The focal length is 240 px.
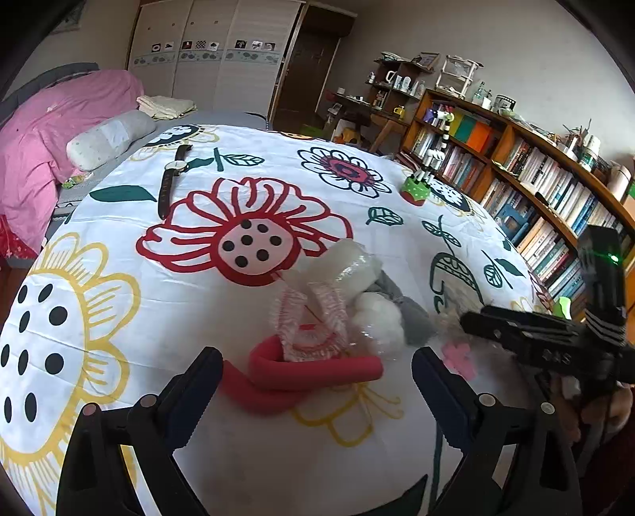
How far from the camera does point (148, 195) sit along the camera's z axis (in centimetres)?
20.4

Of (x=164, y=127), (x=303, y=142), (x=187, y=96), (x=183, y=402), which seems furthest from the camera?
(x=187, y=96)

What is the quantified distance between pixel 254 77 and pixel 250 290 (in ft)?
11.452

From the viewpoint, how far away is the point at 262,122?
1.682 meters

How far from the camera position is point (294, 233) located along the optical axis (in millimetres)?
220

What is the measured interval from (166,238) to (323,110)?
440.3 cm

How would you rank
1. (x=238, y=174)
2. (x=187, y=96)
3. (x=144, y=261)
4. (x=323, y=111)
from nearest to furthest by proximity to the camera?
1. (x=144, y=261)
2. (x=238, y=174)
3. (x=187, y=96)
4. (x=323, y=111)

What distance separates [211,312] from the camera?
150 mm

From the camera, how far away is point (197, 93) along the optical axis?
88.13 inches

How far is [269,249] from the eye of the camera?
200mm

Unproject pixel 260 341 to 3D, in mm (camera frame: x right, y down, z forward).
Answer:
(-37, 39, 148)

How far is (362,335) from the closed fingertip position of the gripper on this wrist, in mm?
25

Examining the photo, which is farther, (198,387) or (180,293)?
(180,293)

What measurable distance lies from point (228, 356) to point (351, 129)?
2.854 m

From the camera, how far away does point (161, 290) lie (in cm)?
14.7

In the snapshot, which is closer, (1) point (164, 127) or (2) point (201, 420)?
(2) point (201, 420)

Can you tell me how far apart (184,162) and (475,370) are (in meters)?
0.399

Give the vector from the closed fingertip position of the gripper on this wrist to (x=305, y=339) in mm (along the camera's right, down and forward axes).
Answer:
(-7, -2, 0)

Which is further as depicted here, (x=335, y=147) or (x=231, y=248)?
(x=335, y=147)

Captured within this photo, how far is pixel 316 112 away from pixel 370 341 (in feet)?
16.395

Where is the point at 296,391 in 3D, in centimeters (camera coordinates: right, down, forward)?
(-1.2, 6.0, 12.1)

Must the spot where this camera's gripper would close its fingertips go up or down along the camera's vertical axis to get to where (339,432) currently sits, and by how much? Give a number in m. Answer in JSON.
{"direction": "down", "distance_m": 0.055}

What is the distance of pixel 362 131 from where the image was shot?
93.64 inches

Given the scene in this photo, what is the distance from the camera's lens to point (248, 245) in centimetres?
19.7

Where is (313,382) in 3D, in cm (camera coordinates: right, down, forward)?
(-0.3, 5.4, 12.0)

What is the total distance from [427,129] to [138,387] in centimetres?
186.5

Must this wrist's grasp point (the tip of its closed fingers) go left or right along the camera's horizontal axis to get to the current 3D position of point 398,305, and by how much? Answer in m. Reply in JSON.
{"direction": "right", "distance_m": 0.057}
